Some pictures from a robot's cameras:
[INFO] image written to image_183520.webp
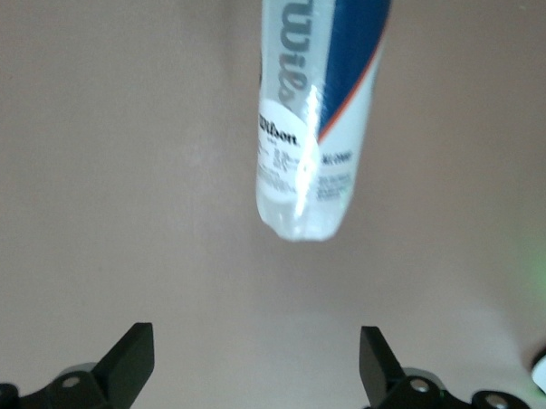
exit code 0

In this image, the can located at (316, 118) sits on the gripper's right.
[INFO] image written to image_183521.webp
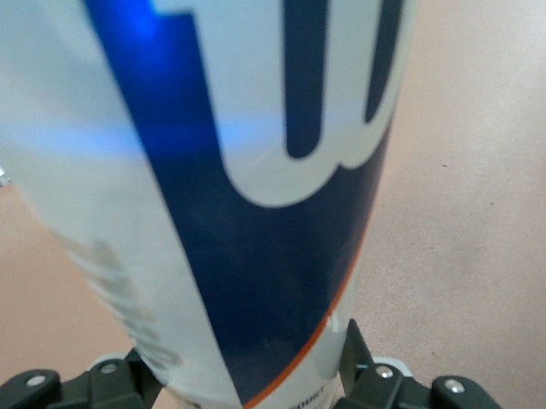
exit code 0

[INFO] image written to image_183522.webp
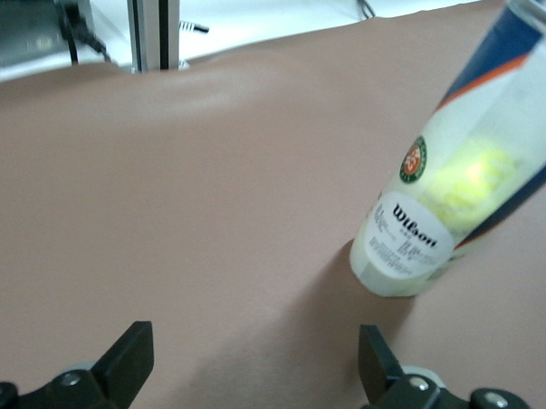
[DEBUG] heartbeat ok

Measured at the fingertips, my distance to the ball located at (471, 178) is 0.143 metres.
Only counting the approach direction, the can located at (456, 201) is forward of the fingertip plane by 0.042 metres.
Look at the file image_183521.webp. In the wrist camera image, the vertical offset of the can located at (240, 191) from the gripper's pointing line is 0.075 metres up.
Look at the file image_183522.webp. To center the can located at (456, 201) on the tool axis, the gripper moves 0.112 metres to the right and 0.066 metres up.
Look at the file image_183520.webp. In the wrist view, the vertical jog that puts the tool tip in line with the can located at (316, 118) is 0.114 metres up.
